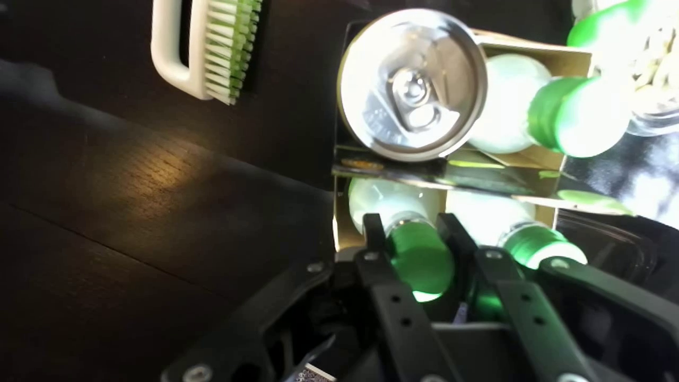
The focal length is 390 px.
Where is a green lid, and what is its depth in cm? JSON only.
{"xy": [423, 264], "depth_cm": 14.0}
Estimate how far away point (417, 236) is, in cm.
14.5
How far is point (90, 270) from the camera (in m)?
0.341
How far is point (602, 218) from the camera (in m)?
0.308
